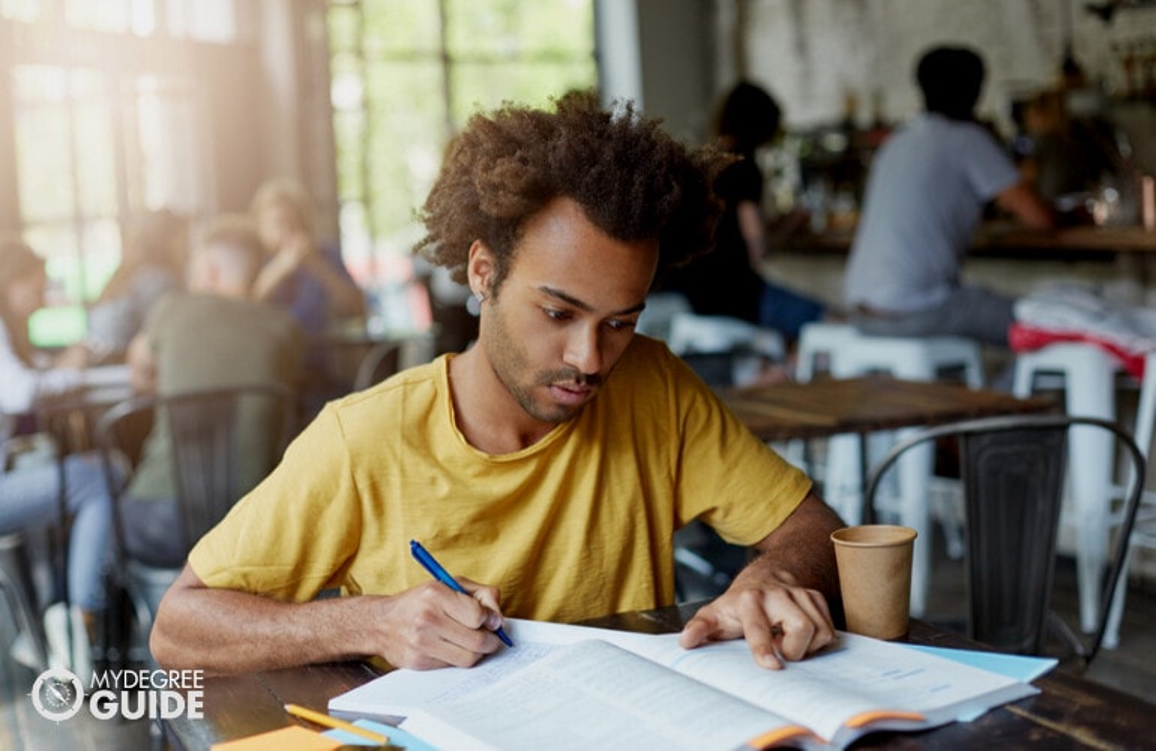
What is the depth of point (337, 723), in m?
1.257
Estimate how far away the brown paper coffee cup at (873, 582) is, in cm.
142.7
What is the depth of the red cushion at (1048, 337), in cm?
381.8
